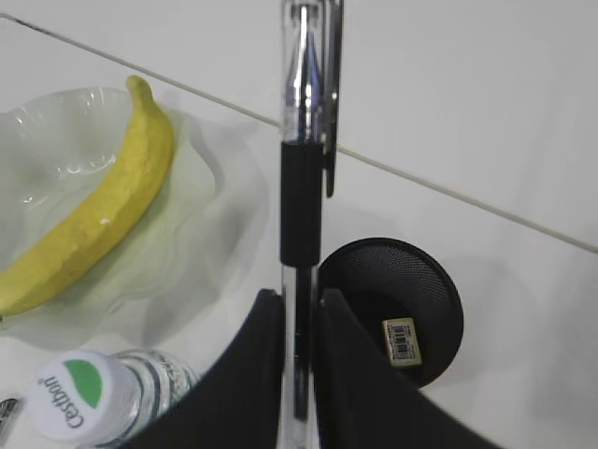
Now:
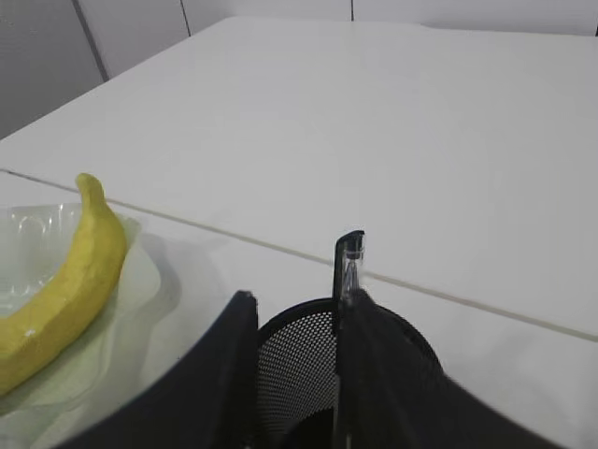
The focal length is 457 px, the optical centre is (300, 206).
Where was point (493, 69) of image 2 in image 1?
out of view
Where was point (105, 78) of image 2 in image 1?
out of view
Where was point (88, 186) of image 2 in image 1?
[140, 91]
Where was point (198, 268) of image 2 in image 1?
[236, 155]
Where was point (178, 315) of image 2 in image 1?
[225, 201]
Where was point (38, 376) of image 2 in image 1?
[113, 251]
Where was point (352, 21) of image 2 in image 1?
out of view
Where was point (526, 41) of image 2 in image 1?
out of view
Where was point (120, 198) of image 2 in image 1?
[144, 65]
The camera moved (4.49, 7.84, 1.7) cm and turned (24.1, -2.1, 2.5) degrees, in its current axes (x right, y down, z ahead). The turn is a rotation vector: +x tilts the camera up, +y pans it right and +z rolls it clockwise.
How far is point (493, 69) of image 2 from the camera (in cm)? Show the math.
Same point in image 1: out of view, so can't triangulate
Estimated depth ≈ 64.2 cm
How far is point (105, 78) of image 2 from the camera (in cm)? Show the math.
Same point in image 1: out of view, so can't triangulate
Estimated depth ≈ 137.2 cm
